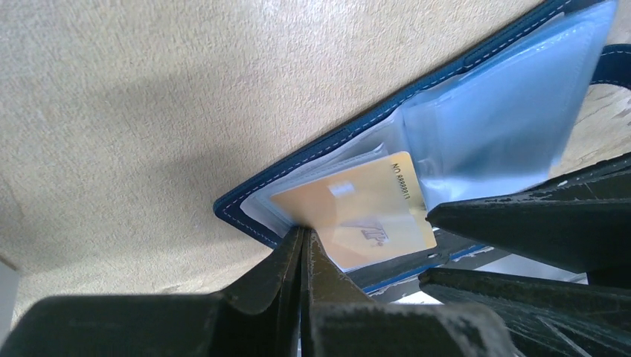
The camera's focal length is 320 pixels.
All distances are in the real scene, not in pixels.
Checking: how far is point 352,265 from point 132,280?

approx 106 millimetres

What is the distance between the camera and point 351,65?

It's roughly 95 millimetres from the lens.

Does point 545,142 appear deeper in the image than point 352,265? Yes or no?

No.

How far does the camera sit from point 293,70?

That's 89 millimetres.

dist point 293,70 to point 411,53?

My estimate is 38 millimetres.

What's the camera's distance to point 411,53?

About 100 millimetres from the camera.

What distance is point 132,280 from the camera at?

134 millimetres.

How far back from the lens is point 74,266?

The camera is 115 millimetres from point 74,266.

